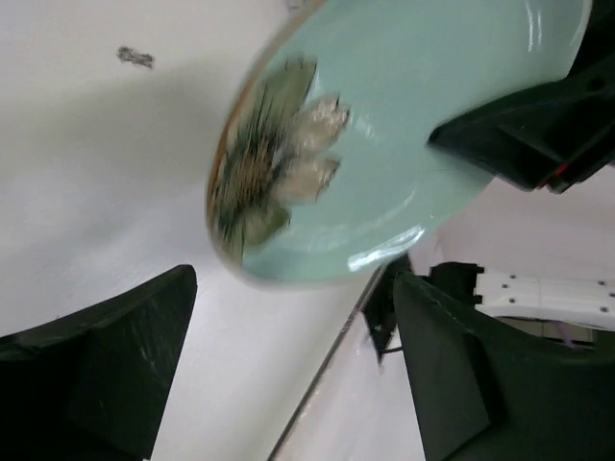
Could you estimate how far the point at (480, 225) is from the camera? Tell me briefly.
The estimated depth of the point at (480, 225) from the camera is 831 millimeters.

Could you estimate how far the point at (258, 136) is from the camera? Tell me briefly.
The estimated depth of the point at (258, 136) from the camera is 151 millimeters.

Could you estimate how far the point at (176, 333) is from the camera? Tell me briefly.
The estimated depth of the point at (176, 333) from the camera is 132 millimeters.

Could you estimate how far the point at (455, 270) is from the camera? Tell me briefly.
The estimated depth of the point at (455, 270) from the camera is 563 millimeters.

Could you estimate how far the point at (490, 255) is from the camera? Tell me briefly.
The estimated depth of the point at (490, 255) from the camera is 856 millimeters.

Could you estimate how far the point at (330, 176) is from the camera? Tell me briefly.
The estimated depth of the point at (330, 176) from the camera is 193 millimeters.

